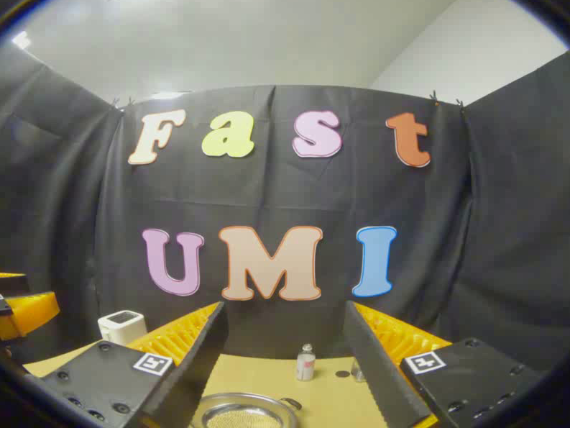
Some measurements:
The small bottle at (x=305, y=362) and the spot at (x=161, y=56) differ in depth, and the closer of them is the small bottle at (x=305, y=362).
The spot at (x=261, y=41) and the spot at (x=443, y=143) differ in depth, and the closer of them is the spot at (x=443, y=143).
The spot at (x=141, y=331) and the spot at (x=407, y=101) differ in depth, and the closer of them is the spot at (x=141, y=331).
The spot at (x=371, y=172) appears at a camera distance of 0.889 m.
The spot at (x=252, y=196) is at a depth of 0.871 m.
The distance from the spot at (x=261, y=41) to the small bottle at (x=305, y=362) is 2.181 m.
The spot at (x=252, y=196) lies at a distance from the spot at (x=371, y=172) of about 0.492 m.
